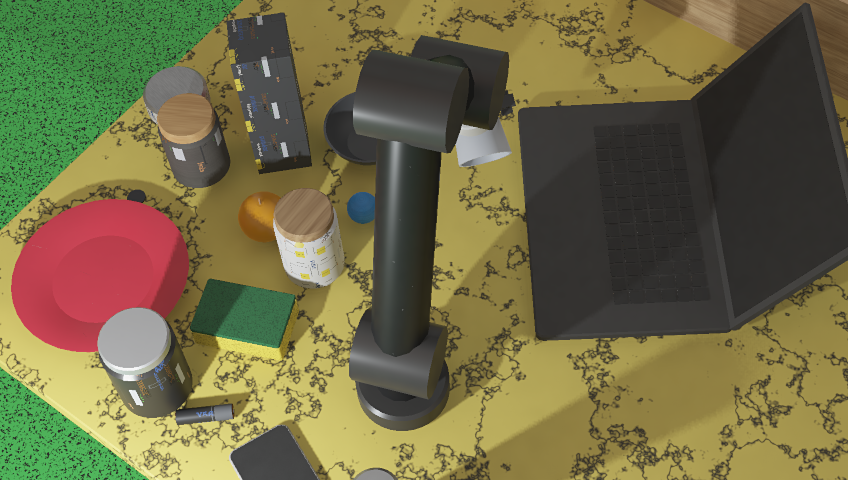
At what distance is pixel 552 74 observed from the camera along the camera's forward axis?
174.7cm

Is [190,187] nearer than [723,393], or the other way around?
[723,393]

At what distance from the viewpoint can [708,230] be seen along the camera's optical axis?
1591mm

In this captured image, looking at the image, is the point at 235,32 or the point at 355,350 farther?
the point at 235,32

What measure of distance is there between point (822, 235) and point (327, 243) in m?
0.555

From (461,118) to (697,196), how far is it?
19.42 inches

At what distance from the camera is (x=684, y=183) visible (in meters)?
1.628

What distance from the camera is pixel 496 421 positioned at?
148.1cm

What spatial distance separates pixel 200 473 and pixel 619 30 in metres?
0.821

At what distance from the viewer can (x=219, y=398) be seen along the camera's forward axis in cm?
151.2

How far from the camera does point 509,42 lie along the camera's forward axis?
178.0cm

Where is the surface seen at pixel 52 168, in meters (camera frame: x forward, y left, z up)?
(2.505, 0.715, 0.138)

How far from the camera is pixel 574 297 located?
1.549 metres

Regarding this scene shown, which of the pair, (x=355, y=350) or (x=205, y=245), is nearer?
(x=355, y=350)

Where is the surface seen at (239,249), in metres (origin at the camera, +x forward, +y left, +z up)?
(1.620, 0.230, -0.012)

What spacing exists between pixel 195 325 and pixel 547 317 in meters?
0.414

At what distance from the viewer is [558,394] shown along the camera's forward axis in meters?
1.496
